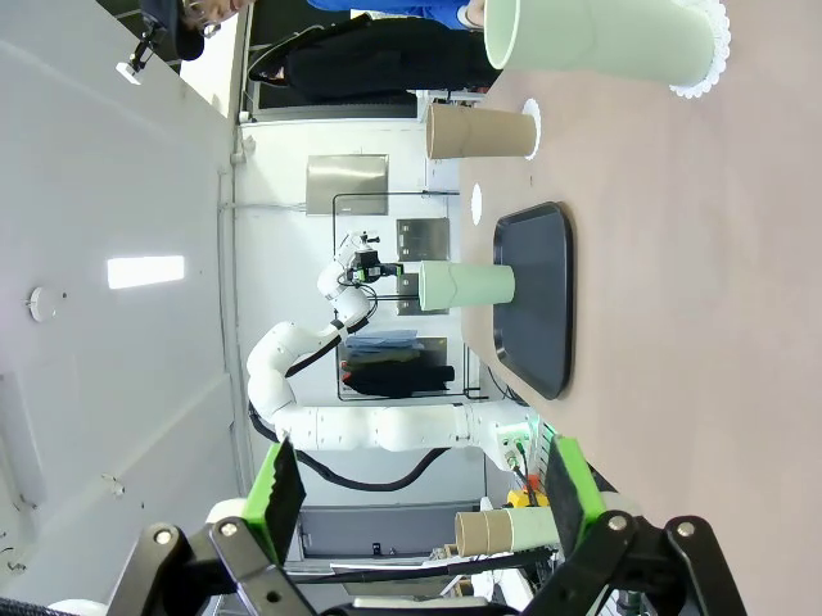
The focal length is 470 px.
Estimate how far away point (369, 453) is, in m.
4.498
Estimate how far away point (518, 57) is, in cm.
25.7
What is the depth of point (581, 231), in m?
0.526
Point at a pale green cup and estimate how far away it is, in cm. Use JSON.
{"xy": [640, 39], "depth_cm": 24.3}
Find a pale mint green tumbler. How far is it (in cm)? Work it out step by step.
Location: (450, 285)
Endpoints: (466, 265), (466, 306)
Apparent size = 306 - 265 = 41 px
Real size ≈ 6.9 cm
Depth = focal length · real size / apparent size = 470 · 6.9 / 41 = 79.1 cm
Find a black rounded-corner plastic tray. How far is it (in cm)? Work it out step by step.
Location: (532, 238)
Endpoints: (533, 207), (533, 388)
Apparent size = 388 - 207 = 181 px
Real size ≈ 26.5 cm
Depth = focal length · real size / apparent size = 470 · 26.5 / 181 = 68.8 cm
